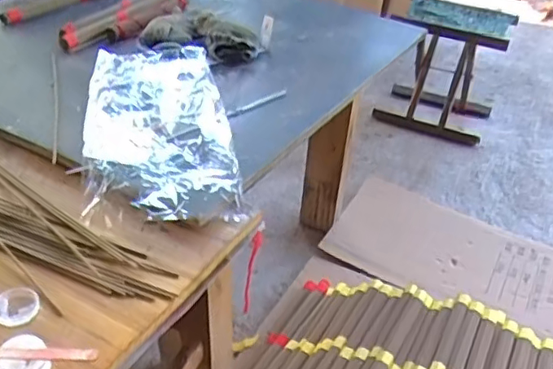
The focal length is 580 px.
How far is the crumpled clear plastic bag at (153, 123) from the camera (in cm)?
74.9
